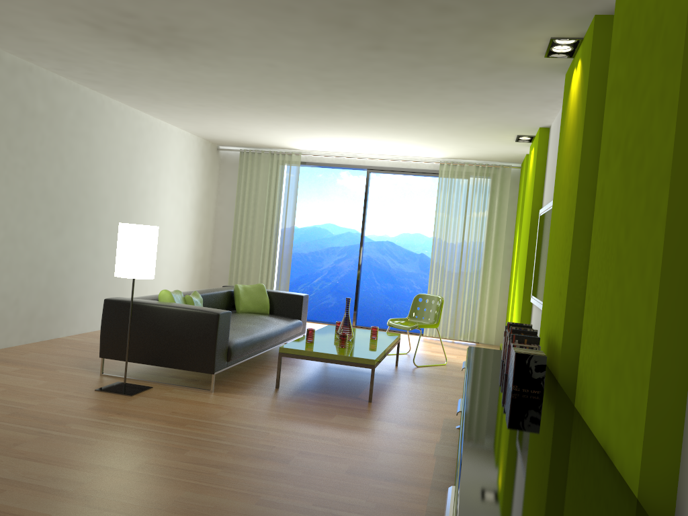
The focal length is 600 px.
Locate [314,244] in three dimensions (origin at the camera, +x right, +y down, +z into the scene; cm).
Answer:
(-76, -33, 1523)

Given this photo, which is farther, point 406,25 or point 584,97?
point 406,25

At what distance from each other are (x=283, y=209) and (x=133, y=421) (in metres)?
5.76

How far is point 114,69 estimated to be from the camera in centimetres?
543

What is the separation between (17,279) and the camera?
556 centimetres

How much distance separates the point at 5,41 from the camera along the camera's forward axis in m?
4.87

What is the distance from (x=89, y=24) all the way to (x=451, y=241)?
573 centimetres

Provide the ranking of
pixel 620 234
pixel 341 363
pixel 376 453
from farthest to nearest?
pixel 341 363, pixel 376 453, pixel 620 234

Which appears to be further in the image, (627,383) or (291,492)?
(291,492)

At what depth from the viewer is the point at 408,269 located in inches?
596

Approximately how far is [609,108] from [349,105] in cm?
360

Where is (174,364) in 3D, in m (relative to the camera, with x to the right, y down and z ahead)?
(-1.33, 0.84, 4.68)

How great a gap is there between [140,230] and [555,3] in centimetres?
308

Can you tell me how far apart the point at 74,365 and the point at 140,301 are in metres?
0.93

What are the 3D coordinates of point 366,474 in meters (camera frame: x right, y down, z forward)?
(0.12, 1.18, 3.25)

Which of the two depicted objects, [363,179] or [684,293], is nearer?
[684,293]

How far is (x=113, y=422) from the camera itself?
3707mm

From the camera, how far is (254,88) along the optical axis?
18.5 feet

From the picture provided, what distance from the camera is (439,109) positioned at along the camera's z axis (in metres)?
5.80

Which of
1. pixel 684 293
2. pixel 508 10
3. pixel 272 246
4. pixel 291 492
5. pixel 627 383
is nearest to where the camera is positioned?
pixel 684 293

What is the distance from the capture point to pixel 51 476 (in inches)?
112

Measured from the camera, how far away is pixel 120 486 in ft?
9.22

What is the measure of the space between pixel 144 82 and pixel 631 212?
5014mm
